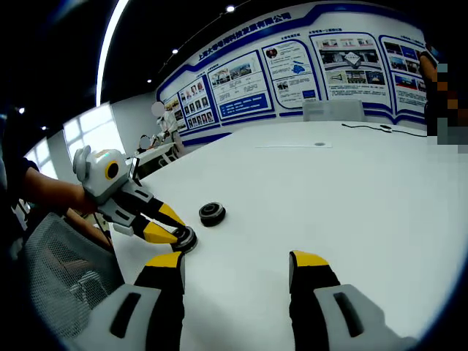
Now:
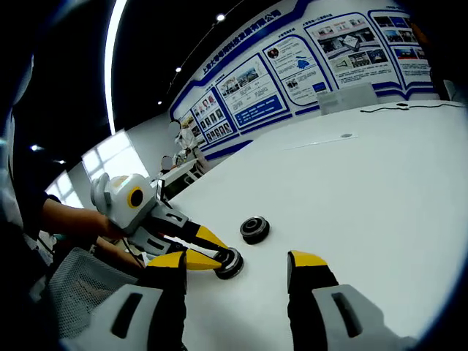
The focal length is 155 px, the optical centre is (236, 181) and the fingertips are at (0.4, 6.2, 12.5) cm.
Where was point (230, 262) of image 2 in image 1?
[185, 238]
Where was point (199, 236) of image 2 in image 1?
[162, 212]
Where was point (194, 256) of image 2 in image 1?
[155, 229]
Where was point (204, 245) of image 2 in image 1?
[165, 221]
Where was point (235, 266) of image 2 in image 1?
[188, 243]
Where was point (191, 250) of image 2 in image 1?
[153, 223]
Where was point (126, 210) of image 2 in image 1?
[102, 180]
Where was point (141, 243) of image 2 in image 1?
[109, 212]
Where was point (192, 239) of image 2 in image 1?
[155, 214]
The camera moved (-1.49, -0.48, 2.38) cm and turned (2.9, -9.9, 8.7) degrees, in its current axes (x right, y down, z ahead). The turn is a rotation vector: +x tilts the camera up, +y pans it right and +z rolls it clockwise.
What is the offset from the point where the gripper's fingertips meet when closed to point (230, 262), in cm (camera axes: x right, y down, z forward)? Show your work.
In image 1: (185, 238)
Lens distortion: too large to triangulate
Depth by eye ≈ 17.3 cm
Right of the camera ≈ -0.8 cm
Down from the camera ≈ 10.0 cm
Offset = (right, down, depth) - fingertips = (-0.8, 10.0, 17.3) - (0.4, 6.2, 12.5) = (-1.2, 3.8, 4.8) cm
Between the fingers? no
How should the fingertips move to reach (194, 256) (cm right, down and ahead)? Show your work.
In image 1: (155, 229)
Lens distortion: significant, but it mostly cancels in the depth
Corrected for the turn = (155, 229) rotated by (-2.9, 9.9, -8.7) degrees = (193, 243)
Disparity in y = 243 - 256 = -13 px
Pixels from centre = 243 - 181 = 62 px
Depth = (focal length · move down - pixels from centre · move ahead) / disparity = (155 · (-0.48) - 62 · 2.38) / (-13) = (-74.4 - 147.56) / (-13) = -221.96 / (-13) = 17.1 cm
Right of the camera ≈ -5.2 cm
Down from the camera ≈ 9.3 cm
Offset = (right, down, depth) - fingertips = (-5.2, 9.3, 17.1) - (0.4, 6.2, 12.5) = (-5.6, 3.1, 4.6) cm
Between the fingers? no
